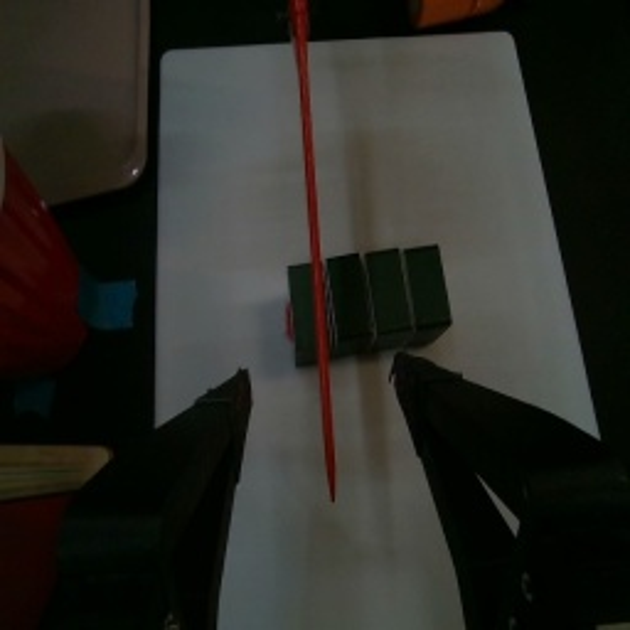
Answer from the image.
Input: If you stretched a string from point 180,488 straight to point 535,104, how long would it be in cm? Round it. Digits only.
Output: 33
Input: Determine whether point 303,591 or point 116,313 is closer to the camera.
Output: point 303,591
Input: Depth-wise, which is further back, point 535,104 or point 375,606?
Output: point 535,104
Input: What's the depth of point 244,518 in this frame in cm? Round it. Digits only.
Output: 23
Input: Which is nearer to the camera, would you say: point 180,488 or point 380,294?
Output: point 180,488
